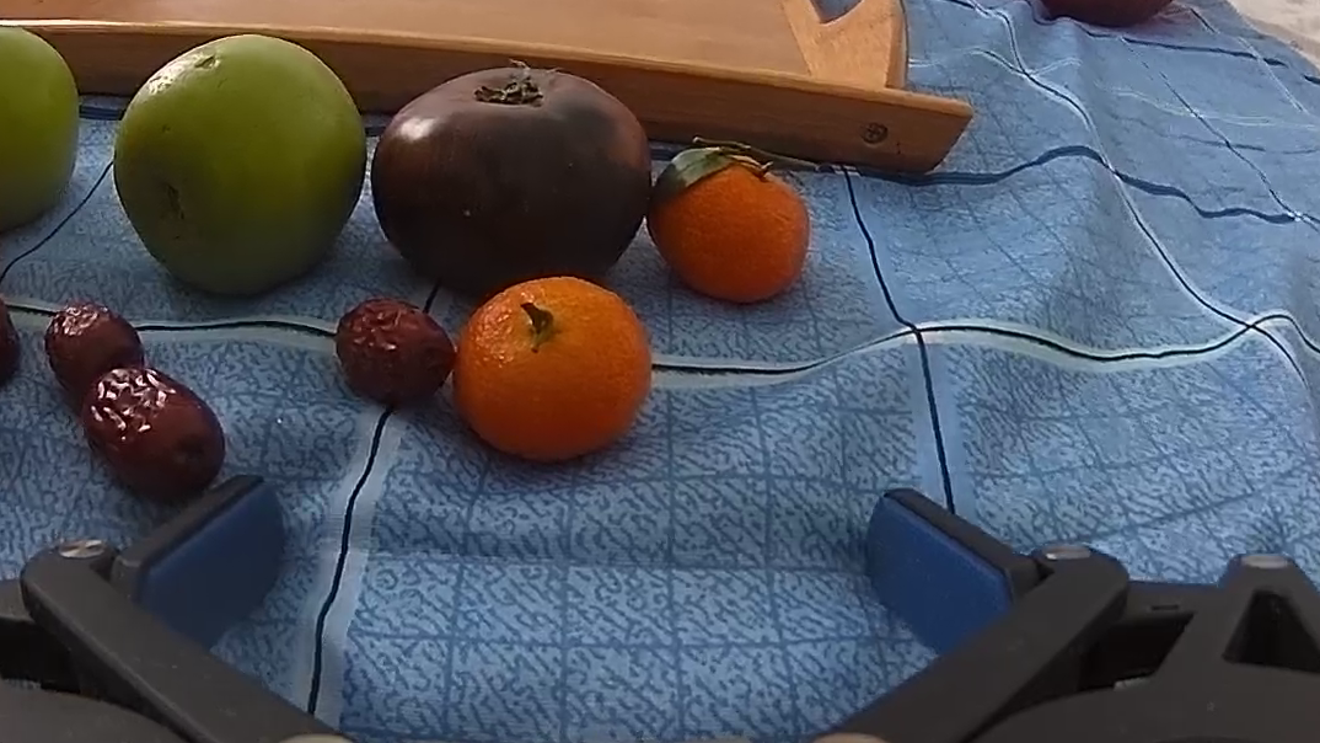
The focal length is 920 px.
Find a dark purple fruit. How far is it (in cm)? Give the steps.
Pixel: (505, 176)
Edge pixels: (372, 197), (649, 161)
Size in pixels = √((649 - 372)² + (197 - 161)²) = 279 px
Physical size ≈ 6.3 cm
Depth = focal length · physical size / size in pixels = 920 · 6.3 / 279 = 20.8 cm
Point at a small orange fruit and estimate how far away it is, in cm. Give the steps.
Pixel: (552, 359)
Edge pixels: (452, 369), (650, 369)
Size in pixels = 650 - 452 = 198 px
Physical size ≈ 3.6 cm
Depth = focal length · physical size / size in pixels = 920 · 3.6 / 198 = 16.7 cm
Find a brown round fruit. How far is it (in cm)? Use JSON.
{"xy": [396, 353], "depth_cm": 16.8}
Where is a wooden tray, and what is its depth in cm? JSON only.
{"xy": [690, 10], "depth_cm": 38.1}
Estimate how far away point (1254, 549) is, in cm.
13.9
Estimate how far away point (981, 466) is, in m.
0.164
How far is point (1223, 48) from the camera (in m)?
0.469
